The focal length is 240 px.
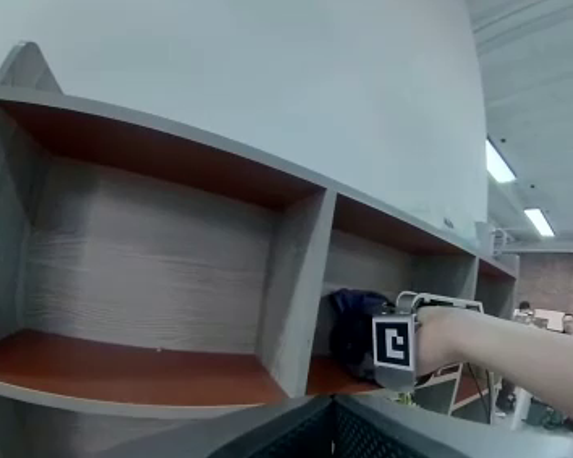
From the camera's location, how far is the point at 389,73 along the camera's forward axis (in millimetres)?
491

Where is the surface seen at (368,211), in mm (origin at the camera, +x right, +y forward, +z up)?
(90, 264, 22)

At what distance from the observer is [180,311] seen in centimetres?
28.7

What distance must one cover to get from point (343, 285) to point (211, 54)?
41.6 cm

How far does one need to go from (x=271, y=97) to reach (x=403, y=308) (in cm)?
35.7

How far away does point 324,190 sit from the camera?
0.762 ft

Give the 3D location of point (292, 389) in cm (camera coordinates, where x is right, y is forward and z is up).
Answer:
(0.1, 19.9, -14.9)

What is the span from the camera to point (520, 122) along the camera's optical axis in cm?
167.0

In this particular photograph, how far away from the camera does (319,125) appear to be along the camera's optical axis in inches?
15.70

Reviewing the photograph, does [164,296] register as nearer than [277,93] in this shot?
Yes

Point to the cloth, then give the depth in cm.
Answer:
[360, 300], 34.0 cm

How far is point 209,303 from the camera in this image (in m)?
0.301

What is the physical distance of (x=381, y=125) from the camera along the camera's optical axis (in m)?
0.457

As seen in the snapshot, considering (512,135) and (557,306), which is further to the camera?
(557,306)

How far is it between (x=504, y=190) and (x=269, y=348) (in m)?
4.070

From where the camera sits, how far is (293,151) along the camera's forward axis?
374 mm

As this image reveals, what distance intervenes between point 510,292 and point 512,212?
4.246 m

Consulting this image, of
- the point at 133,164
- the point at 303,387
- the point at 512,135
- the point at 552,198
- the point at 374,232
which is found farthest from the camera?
the point at 552,198
